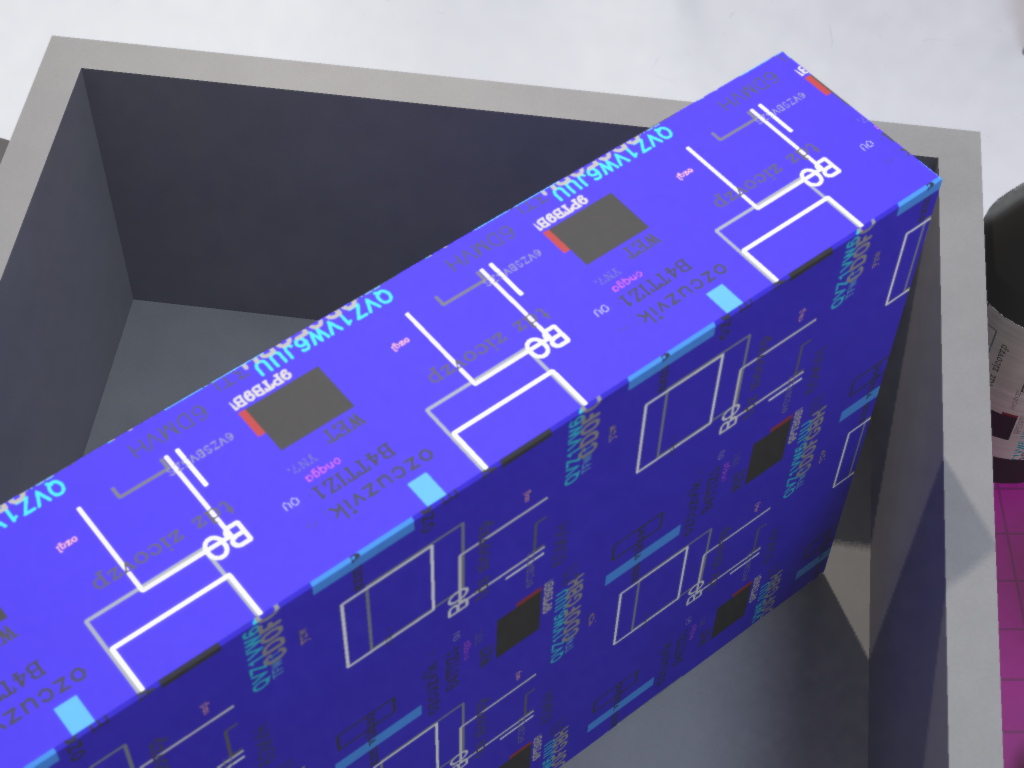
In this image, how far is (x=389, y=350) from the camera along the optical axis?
16.95 inches

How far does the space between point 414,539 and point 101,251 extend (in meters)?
0.271

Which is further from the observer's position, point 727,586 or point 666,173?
point 727,586

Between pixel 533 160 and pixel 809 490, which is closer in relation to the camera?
pixel 809 490

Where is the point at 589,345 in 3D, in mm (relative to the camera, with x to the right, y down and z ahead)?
(18, -9, 433)

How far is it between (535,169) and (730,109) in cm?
13.4

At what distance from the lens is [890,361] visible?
63.1 cm

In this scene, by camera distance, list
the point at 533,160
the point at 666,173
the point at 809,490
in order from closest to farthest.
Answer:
the point at 666,173, the point at 809,490, the point at 533,160

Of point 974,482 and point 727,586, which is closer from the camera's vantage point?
point 974,482

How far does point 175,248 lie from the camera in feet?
2.166

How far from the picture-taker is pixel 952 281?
547mm

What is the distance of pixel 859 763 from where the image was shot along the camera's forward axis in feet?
1.907

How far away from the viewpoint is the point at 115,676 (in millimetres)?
379

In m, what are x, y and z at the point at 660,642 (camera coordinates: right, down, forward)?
(0.045, 0.078, 0.562)

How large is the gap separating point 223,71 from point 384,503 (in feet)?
0.774

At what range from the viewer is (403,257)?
25.52 inches

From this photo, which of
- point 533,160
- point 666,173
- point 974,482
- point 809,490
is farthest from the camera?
point 533,160

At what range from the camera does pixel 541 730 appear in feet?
1.786

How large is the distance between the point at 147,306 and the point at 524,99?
180 mm

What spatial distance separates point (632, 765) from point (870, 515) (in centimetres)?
12.7

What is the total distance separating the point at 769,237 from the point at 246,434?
137 mm

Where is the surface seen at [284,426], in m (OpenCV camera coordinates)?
(-0.051, 0.010, 0.417)

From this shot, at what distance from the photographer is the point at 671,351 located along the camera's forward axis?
1.419 ft
